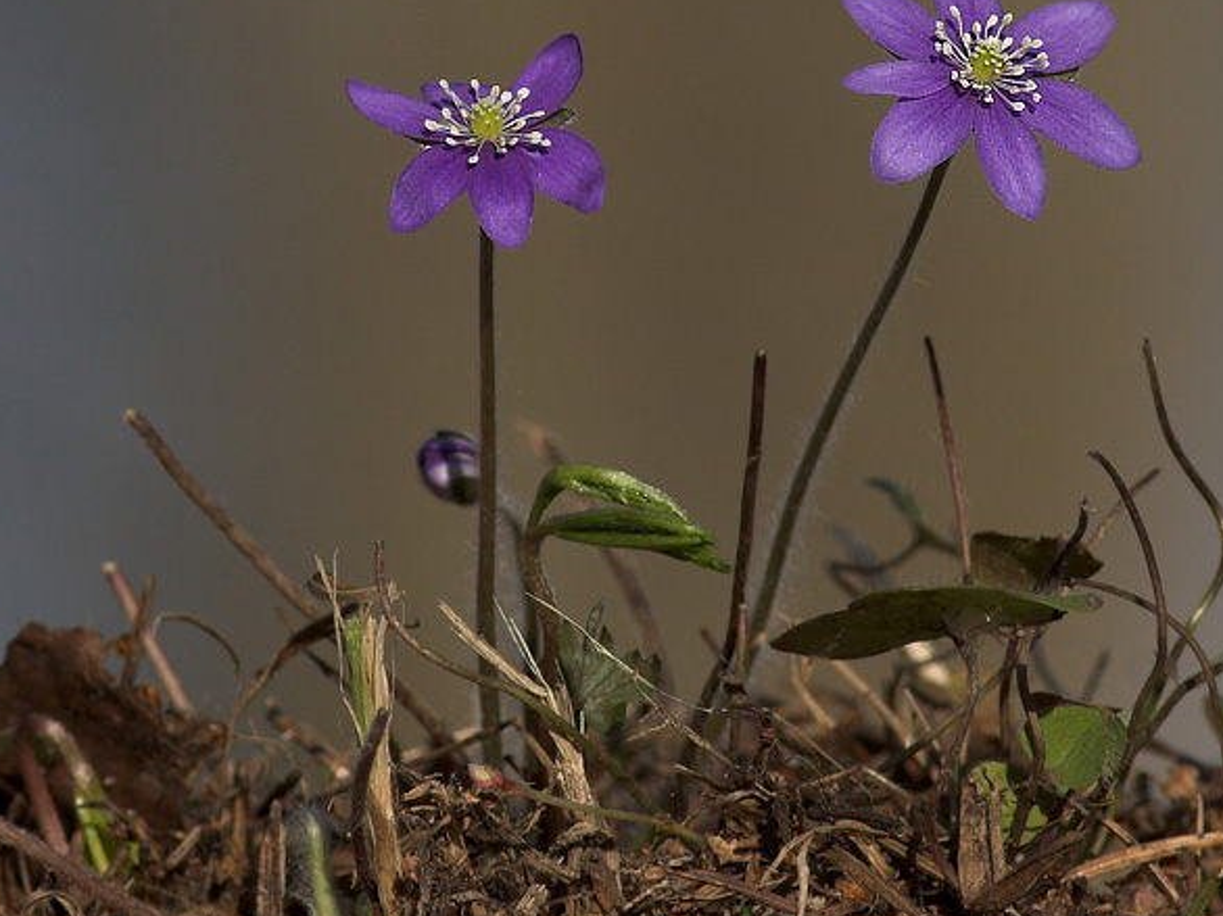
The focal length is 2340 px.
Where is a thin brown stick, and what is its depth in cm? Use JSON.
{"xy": [737, 597], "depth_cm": 24.2}
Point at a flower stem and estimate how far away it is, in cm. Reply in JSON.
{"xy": [485, 505], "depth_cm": 23.7}
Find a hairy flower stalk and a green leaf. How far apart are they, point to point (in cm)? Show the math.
Hairy flower stalk: at (506, 205), depth ≈ 22.4 cm
Green leaf: at (919, 620), depth ≈ 22.3 cm
Difference in the image plane ≈ 5.6 cm
Depth difference = 22.4 - 22.3 = 0.1 cm
Straight-line distance = sqrt(difference in the image plane^2 + depth difference^2) = sqrt(5.6^2 + 0.1^2) = 5.6 cm
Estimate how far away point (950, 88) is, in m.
0.23
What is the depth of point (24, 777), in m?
0.27
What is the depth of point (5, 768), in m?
0.27
